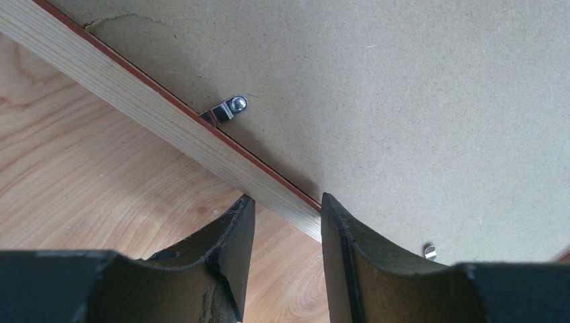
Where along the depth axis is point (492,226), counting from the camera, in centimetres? about 20.9 cm
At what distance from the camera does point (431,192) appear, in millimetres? about 179 mm
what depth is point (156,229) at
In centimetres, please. about 15.4 cm
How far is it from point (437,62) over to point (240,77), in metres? about 0.093 m
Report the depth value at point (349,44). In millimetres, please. about 125 mm
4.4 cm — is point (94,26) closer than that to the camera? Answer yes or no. no
